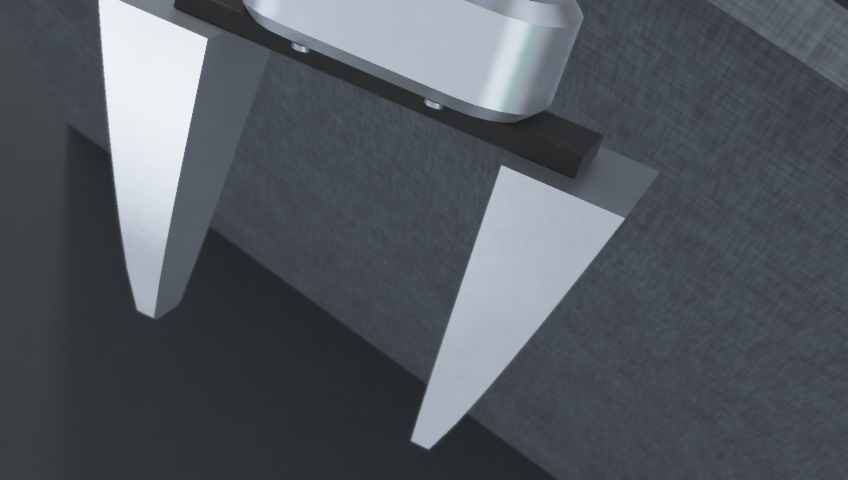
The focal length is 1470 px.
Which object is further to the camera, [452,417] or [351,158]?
[351,158]

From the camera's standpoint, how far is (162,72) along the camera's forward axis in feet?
1.137

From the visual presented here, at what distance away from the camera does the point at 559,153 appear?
1.081 feet

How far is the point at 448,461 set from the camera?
1176mm

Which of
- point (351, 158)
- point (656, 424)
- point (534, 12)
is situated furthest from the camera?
point (656, 424)

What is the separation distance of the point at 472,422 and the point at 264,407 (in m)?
0.168

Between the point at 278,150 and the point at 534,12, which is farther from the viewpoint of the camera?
the point at 278,150

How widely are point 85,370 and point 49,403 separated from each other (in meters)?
0.038

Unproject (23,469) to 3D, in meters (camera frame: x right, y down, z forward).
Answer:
(-0.319, 0.183, 1.172)

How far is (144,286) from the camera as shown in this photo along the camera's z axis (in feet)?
1.238

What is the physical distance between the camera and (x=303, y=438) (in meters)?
1.180

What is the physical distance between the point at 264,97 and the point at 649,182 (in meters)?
0.451

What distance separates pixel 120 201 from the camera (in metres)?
0.367

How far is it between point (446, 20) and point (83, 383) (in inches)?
36.66

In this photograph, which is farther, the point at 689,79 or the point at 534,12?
the point at 689,79

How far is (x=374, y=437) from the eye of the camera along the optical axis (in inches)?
46.49

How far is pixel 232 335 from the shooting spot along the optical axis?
3.949ft

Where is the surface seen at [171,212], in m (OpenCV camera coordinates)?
(-0.062, -0.007, 0.363)

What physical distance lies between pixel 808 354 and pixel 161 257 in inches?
11.68

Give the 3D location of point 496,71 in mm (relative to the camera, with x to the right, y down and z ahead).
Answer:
(16, -37, 321)

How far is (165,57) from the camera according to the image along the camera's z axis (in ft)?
1.131

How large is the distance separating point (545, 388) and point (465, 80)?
618 millimetres

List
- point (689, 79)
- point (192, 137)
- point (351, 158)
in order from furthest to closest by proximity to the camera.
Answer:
point (351, 158) → point (689, 79) → point (192, 137)
